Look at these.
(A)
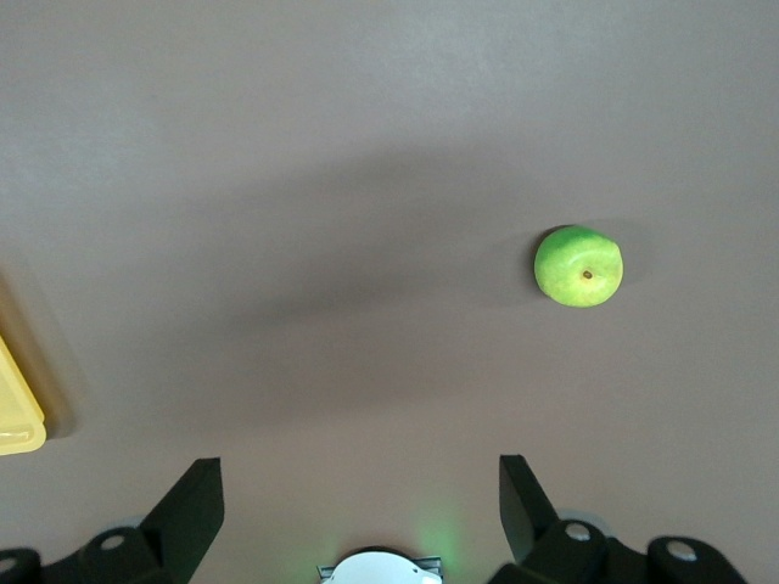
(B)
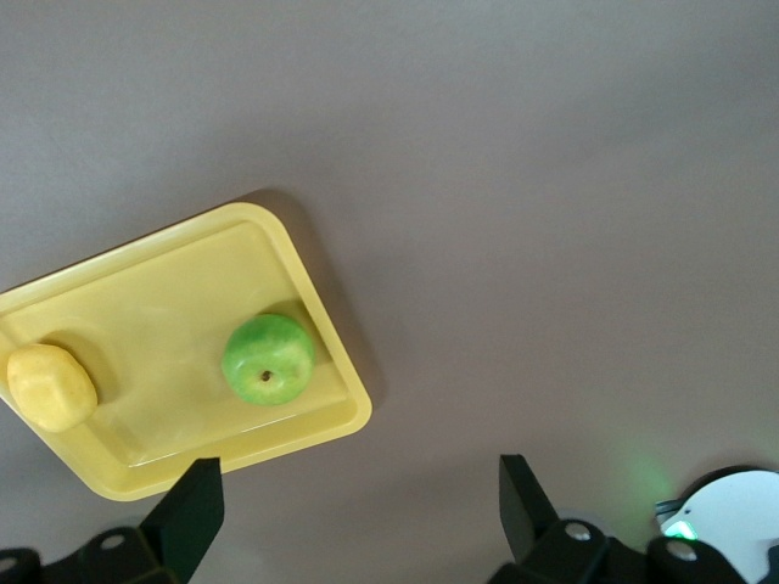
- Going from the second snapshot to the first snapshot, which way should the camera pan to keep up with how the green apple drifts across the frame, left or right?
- right
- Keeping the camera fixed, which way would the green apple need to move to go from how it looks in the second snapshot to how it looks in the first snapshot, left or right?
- right
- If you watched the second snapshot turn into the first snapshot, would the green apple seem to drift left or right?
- right
